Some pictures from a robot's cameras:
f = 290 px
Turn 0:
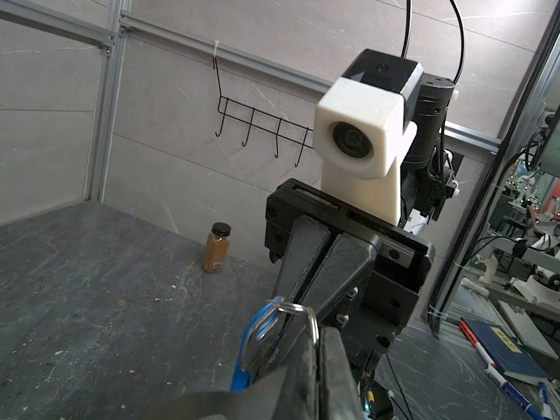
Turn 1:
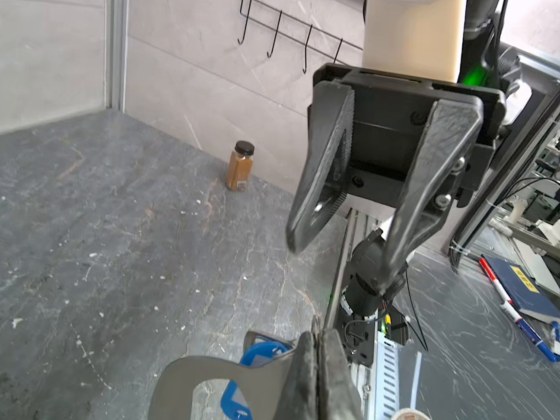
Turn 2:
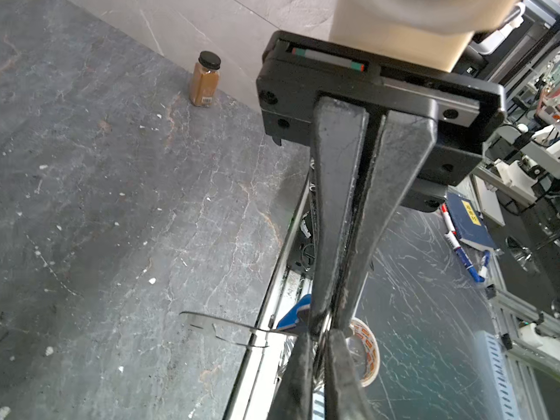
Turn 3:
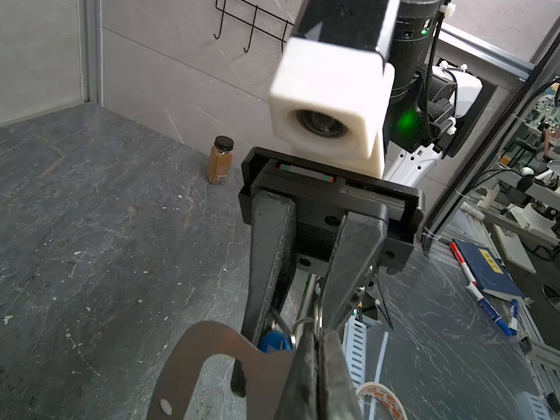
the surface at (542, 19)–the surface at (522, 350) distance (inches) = 25.9
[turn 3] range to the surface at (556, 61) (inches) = 19.1
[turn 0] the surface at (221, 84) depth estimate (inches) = 30.4
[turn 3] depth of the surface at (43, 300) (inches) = 17.9
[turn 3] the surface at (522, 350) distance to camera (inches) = 23.7
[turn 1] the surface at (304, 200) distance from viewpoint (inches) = 4.3
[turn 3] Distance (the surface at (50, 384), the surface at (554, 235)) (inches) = 58.5
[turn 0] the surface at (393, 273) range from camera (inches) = 6.5
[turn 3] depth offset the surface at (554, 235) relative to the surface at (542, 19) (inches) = 20.9
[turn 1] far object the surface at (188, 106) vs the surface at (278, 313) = surface at (188, 106)
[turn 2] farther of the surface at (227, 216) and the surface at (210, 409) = surface at (227, 216)
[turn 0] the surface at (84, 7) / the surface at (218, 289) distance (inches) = 26.9
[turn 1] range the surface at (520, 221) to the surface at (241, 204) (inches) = 42.3
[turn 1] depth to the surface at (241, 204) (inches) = 26.6
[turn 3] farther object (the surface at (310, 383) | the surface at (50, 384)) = surface at (50, 384)
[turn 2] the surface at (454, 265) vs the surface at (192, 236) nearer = surface at (192, 236)
